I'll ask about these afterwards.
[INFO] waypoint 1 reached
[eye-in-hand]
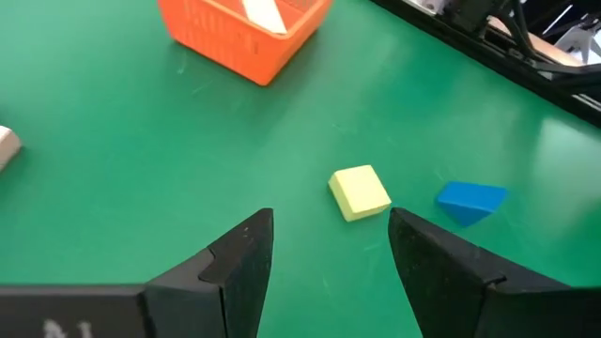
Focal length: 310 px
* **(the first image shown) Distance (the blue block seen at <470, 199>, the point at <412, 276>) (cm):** 15.4
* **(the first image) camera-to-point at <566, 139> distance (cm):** 31.9
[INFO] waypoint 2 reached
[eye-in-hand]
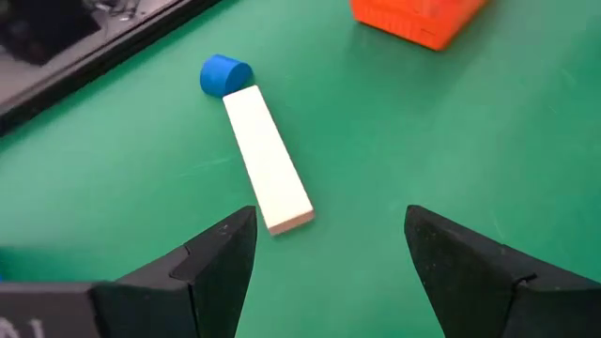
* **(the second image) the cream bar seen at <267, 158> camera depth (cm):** 21.0
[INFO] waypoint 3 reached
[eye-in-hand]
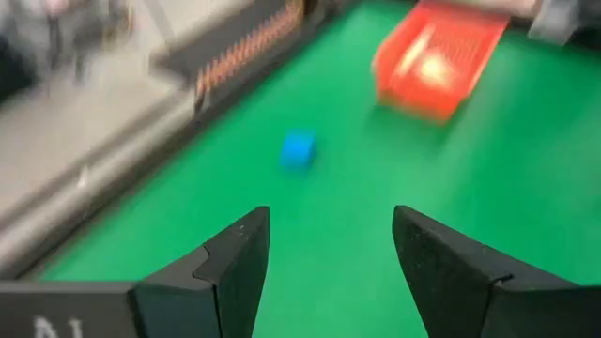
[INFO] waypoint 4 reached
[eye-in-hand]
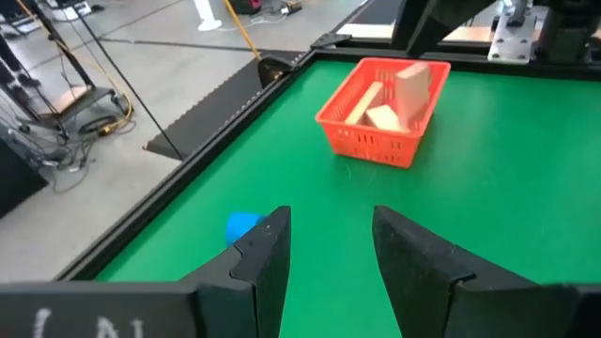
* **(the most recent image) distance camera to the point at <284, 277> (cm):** 8.8
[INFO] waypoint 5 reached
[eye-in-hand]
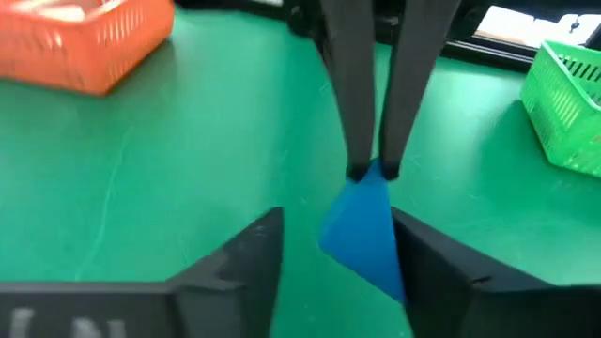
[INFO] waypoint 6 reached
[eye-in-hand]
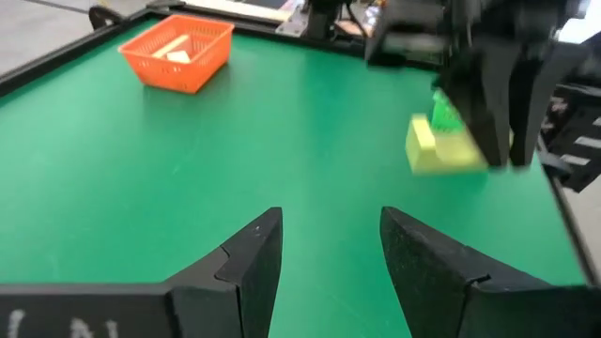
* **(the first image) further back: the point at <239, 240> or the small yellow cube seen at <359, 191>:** small yellow cube seen at <359, 191>
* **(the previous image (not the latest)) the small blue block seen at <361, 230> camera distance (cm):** 8.4
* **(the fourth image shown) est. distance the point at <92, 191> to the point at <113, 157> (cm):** 30.7
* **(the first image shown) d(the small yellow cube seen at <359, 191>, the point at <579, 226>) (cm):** 20.8
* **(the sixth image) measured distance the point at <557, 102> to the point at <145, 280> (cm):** 68.2
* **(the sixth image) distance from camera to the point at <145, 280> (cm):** 25.2
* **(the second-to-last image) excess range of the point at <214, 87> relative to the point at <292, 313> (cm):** 11.2
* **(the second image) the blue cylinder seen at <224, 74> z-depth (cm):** 25.0
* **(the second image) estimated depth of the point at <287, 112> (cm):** 24.6
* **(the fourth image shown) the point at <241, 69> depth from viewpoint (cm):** 258.8
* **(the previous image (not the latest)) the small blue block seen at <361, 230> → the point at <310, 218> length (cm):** 8.7
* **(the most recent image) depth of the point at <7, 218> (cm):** 28.3
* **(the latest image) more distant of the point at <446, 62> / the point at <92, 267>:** point at <92, 267>
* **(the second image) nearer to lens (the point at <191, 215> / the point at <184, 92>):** point at <191, 215>
